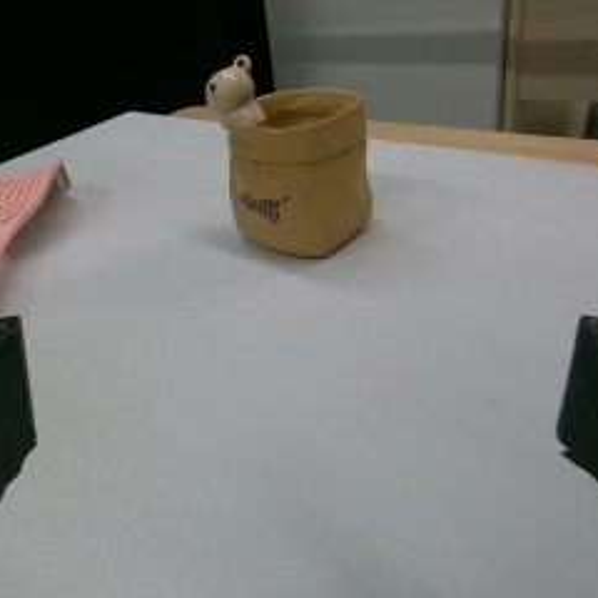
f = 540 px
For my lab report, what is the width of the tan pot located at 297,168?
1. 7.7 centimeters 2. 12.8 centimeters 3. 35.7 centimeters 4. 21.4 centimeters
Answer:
1
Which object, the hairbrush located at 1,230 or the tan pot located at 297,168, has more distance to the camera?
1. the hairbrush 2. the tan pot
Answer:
1
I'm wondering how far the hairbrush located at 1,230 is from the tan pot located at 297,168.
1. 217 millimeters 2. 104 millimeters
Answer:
1
